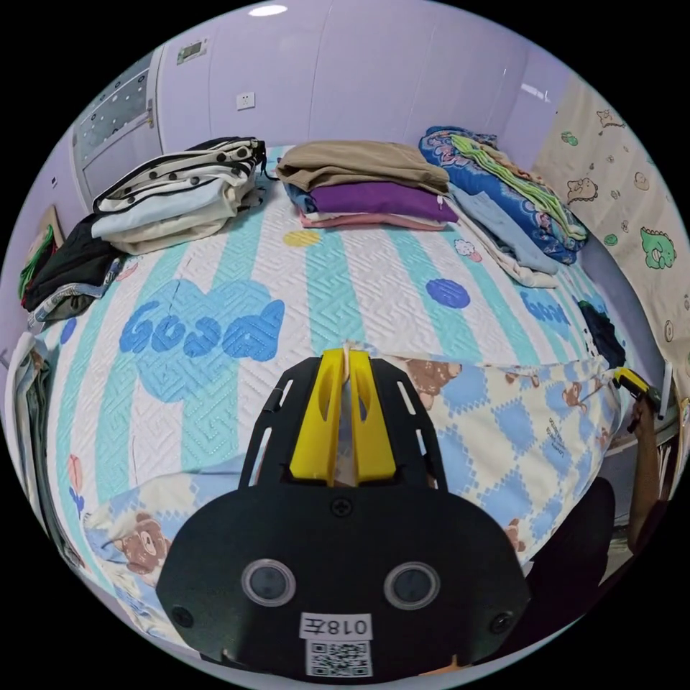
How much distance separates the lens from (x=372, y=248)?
43.1cm

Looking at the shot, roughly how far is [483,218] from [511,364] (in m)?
0.572

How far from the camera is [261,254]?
0.379 meters

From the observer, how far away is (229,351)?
272mm

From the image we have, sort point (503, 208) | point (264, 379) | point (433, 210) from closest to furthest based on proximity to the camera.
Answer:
1. point (264, 379)
2. point (433, 210)
3. point (503, 208)

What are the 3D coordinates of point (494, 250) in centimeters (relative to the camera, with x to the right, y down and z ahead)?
(47.3, -32.4, 49.6)

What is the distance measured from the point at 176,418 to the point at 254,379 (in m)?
0.132

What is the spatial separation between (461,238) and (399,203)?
256 millimetres

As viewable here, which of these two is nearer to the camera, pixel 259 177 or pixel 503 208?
pixel 259 177

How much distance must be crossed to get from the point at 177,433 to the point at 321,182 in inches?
21.74

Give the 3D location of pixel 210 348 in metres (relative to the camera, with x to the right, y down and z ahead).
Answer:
(-0.212, -0.005, 0.270)

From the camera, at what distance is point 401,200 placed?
418 millimetres

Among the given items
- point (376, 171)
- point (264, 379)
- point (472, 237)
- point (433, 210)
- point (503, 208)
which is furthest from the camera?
point (503, 208)

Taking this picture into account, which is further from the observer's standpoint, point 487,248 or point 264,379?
point 487,248

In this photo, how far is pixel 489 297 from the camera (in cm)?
41.3

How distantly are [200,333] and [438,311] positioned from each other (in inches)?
16.85

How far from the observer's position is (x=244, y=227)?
1.388 feet

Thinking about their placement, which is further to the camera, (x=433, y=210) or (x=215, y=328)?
(x=433, y=210)

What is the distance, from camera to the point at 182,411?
218 mm

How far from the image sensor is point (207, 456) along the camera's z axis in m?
0.199

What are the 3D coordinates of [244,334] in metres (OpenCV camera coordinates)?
(-0.159, -0.026, 0.288)

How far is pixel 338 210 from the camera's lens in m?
0.392
